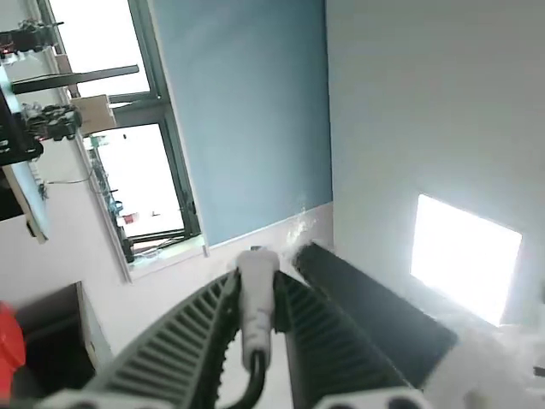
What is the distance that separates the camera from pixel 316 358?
9.0 cm

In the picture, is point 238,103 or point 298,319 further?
point 238,103

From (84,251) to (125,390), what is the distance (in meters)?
2.069

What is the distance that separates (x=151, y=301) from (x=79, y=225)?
0.616 metres

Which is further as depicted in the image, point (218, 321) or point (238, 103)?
point (238, 103)

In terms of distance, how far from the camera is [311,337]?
9.7 centimetres

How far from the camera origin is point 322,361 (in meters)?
0.090

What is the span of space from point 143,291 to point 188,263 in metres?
0.287

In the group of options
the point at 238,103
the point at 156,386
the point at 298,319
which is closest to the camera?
the point at 156,386

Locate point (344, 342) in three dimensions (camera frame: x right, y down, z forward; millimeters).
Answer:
(17, 34, 94)

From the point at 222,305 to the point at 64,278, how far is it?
212.5cm

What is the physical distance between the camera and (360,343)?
0.094 m

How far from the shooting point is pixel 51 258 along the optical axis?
6.127 feet

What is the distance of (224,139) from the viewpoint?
58.70 inches

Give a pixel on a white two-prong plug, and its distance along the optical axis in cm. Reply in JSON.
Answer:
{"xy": [255, 299], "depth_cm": 11.4}

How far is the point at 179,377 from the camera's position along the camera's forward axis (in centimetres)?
8.2

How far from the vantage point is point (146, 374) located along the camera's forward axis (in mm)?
83

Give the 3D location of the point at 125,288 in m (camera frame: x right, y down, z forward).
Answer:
(-0.800, 0.458, 2.105)
